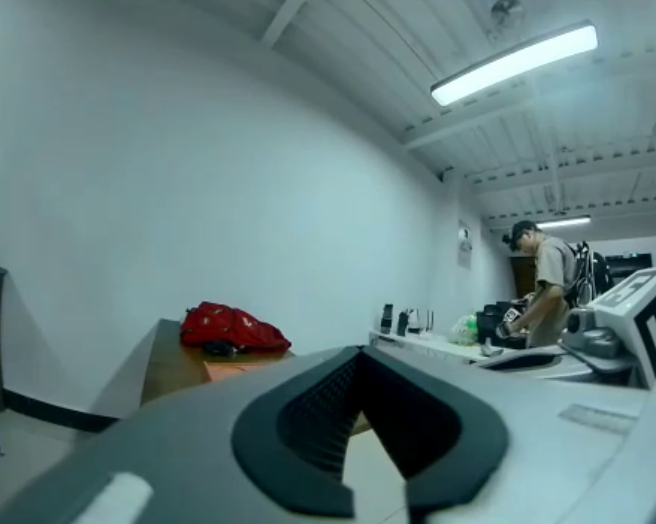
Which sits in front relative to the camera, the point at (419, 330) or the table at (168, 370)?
table at (168, 370)
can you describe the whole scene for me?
the camera looks out over a grey and black gripper into a plain room with white walls and bright strip lights on the ceiling. a red bag sits on a brownish table to the left. on the right, someone in a cap and a backpack-like harness leans over a white counter with a black bag and other items on it.
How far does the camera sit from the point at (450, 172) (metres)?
2.63
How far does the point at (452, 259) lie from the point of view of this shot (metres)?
2.41
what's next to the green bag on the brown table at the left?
the bag on that brown table is actually red, not green, and there's something dark right in front of it.
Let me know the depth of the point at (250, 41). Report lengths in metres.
1.18
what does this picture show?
it's a wide-angle view of a white-walled room, with a dark gripper up close, a bag on a table and a person working at a counter in the back.
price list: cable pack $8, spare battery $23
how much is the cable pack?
the cable pack is $8.
